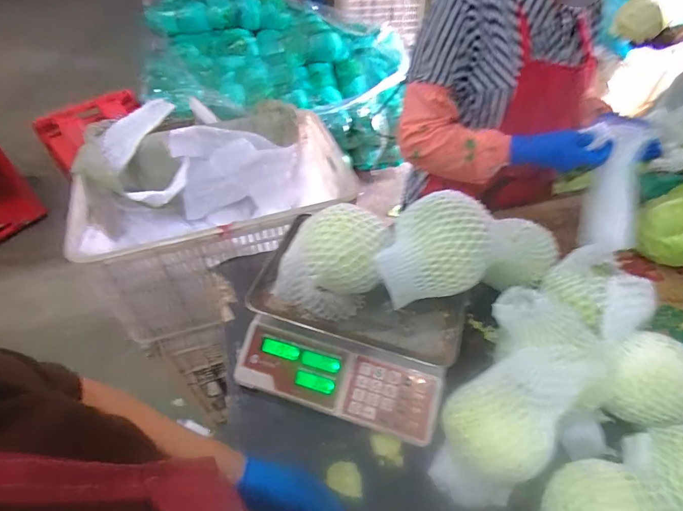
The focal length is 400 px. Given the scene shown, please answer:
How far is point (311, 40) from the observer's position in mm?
2152

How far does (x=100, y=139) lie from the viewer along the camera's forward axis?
99.2 cm

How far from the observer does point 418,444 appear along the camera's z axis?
0.57 meters

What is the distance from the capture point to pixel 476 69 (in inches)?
28.57

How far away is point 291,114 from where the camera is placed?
1.09 metres

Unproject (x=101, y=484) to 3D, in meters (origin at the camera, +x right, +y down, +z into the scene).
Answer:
(-0.134, 0.128, 0.220)

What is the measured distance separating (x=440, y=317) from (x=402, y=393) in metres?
0.13

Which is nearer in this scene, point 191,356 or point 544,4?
point 544,4

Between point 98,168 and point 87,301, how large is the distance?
979 millimetres

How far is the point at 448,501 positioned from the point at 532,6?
0.78 m

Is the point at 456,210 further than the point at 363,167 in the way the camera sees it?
No

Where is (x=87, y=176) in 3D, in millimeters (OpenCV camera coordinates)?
(-598, -185, 940)

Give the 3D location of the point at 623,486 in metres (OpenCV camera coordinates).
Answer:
(0.306, 0.251, 0.437)

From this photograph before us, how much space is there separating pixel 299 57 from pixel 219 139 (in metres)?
1.33

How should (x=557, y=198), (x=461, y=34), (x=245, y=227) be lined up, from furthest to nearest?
(x=557, y=198)
(x=245, y=227)
(x=461, y=34)

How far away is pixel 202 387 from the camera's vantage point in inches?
45.17

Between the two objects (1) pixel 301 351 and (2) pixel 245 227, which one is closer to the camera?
(1) pixel 301 351

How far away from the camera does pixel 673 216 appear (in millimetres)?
719

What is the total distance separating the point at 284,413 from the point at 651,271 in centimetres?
73.2

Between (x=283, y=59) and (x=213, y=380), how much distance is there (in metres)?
1.70

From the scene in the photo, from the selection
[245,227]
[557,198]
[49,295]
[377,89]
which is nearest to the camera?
[245,227]

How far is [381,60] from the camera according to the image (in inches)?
89.04

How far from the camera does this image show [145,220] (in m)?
1.06
